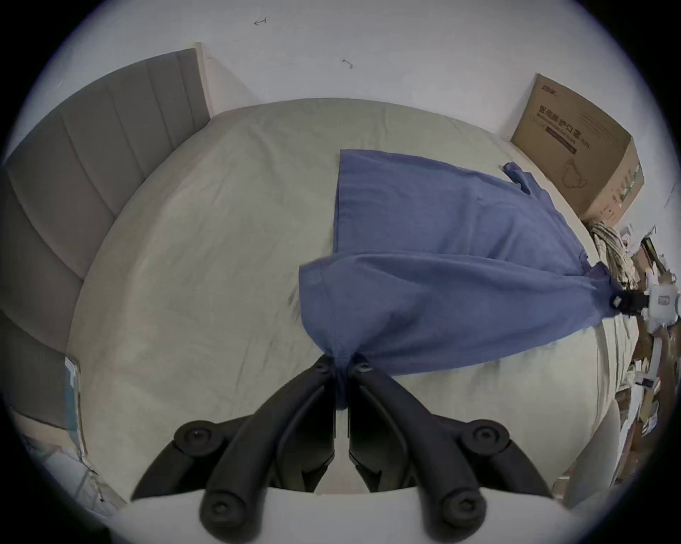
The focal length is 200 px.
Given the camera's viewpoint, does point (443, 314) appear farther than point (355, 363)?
Yes

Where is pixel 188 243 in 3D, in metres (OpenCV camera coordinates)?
(-0.199, -0.039, 0.213)

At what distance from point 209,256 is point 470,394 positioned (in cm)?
31.2

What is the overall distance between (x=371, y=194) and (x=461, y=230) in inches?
5.24

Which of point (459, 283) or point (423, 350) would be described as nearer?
point (423, 350)

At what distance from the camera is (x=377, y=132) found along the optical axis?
15.71 inches

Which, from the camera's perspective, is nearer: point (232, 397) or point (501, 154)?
point (232, 397)

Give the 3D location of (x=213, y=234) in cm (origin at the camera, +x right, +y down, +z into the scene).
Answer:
(-16.1, -4.8, 22.0)

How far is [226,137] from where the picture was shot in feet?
1.310

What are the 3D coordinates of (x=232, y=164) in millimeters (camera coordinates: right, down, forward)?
(-207, -208, 313)

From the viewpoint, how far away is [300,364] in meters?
0.153

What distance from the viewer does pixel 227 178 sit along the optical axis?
286mm

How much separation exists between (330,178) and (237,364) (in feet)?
0.885

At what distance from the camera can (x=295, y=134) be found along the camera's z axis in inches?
14.93

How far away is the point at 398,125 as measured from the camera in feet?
1.479

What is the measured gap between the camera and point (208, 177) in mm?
291

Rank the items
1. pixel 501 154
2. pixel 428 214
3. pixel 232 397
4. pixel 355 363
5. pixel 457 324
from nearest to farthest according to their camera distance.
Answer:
1. pixel 355 363
2. pixel 232 397
3. pixel 457 324
4. pixel 428 214
5. pixel 501 154

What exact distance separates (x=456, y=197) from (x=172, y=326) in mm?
421

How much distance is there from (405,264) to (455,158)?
0.377m

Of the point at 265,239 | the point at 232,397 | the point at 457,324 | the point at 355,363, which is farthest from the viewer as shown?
the point at 265,239

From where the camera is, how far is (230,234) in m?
0.220

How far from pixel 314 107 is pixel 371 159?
0.439 meters

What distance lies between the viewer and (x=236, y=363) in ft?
0.487
